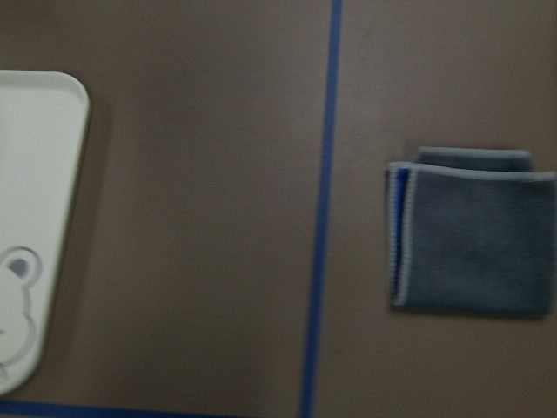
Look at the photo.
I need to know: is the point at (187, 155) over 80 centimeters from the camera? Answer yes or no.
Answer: no
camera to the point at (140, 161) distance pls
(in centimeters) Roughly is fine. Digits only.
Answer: 35
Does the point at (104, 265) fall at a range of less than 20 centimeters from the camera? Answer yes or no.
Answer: no
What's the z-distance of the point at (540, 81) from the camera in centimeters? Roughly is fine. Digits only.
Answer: 37
